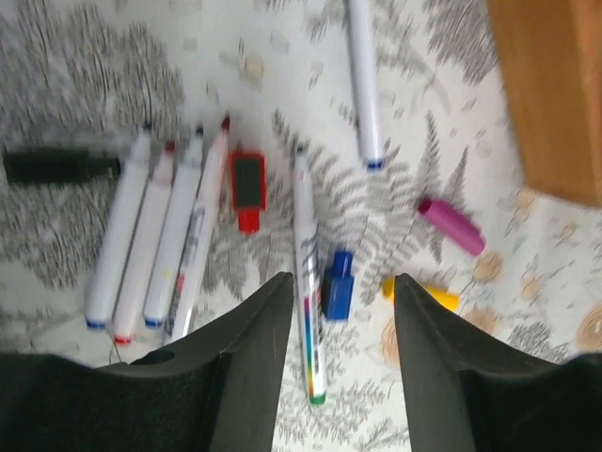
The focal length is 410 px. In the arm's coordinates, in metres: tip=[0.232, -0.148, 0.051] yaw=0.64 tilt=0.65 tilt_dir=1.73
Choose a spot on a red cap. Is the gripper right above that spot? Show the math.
Red cap: at (247, 185)
Spot straight below the gripper: (313, 245)
Offset right in the picture ≈ -0.028 m
Offset up in the picture ≈ 0.031 m
Picture right, in the arm's axes = (cos(yaw), sin(yaw)) = (cos(0.64), sin(0.64)) = (0.802, 0.597)
Picture up, in the arm's axes = (-sin(yaw), cos(yaw)) = (-0.597, 0.802)
Move = offset right · picture right + offset up · picture up = -0.028 · (0.802, 0.597) + 0.031 · (-0.597, 0.802) = (-0.041, 0.008) m
Goal = tip + move = (0.232, -0.148) + (-0.041, 0.008) = (0.191, -0.140) m
Distance to move = √((-0.041)² + 0.008²) = 0.042 m
Lined up (within 0.02 m)? 0.042 ≥ 0.02, so no
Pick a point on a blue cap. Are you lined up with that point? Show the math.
Blue cap: at (338, 282)
Spot straight below the gripper: (313, 245)
Offset right in the picture ≈ 0.009 m
Offset up in the picture ≈ -0.017 m
Picture right, in the arm's axes = (cos(yaw), sin(yaw)) = (cos(0.64), sin(0.64)) = (0.802, 0.597)
Picture up, in the arm's axes = (-sin(yaw), cos(yaw)) = (-0.597, 0.802)
Move = offset right · picture right + offset up · picture up = 0.009 · (0.802, 0.597) + (-0.017) · (-0.597, 0.802) = (0.017, -0.008) m
Goal = tip + move = (0.232, -0.148) + (0.017, -0.008) = (0.249, -0.156) m
Distance to move = √(0.017² + (-0.008)²) = 0.019 m
Lined up (within 0.02 m)? 0.019 < 0.02, so yes
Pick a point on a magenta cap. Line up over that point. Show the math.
Magenta cap: at (451, 226)
Spot straight below the gripper: (313, 245)
Offset right in the picture ≈ 0.069 m
Offset up in the picture ≈ 0.005 m
Picture right, in the arm's axes = (cos(yaw), sin(yaw)) = (cos(0.64), sin(0.64)) = (0.802, 0.597)
Picture up, in the arm's axes = (-sin(yaw), cos(yaw)) = (-0.597, 0.802)
Move = offset right · picture right + offset up · picture up = 0.069 · (0.802, 0.597) + 0.005 · (-0.597, 0.802) = (0.052, 0.045) m
Goal = tip + move = (0.232, -0.148) + (0.052, 0.045) = (0.284, -0.103) m
Distance to move = √(0.052² + 0.045²) = 0.069 m
Already lined up (within 0.02 m)? 0.069 ≥ 0.02, so no
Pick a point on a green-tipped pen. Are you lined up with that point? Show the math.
Green-tipped pen: at (304, 273)
Spot straight below the gripper: (313, 245)
Offset right in the picture ≈ -0.005 m
Offset up in the picture ≈ -0.013 m
Picture right, in the arm's axes = (cos(yaw), sin(yaw)) = (cos(0.64), sin(0.64)) = (0.802, 0.597)
Picture up, in the arm's axes = (-sin(yaw), cos(yaw)) = (-0.597, 0.802)
Move = offset right · picture right + offset up · picture up = -0.005 · (0.802, 0.597) + (-0.013) · (-0.597, 0.802) = (0.004, -0.013) m
Goal = tip + move = (0.232, -0.148) + (0.004, -0.013) = (0.236, -0.161) m
Distance to move = √(0.004² + (-0.013)²) = 0.014 m
Lined up (within 0.02 m)? 0.014 < 0.02, so yes
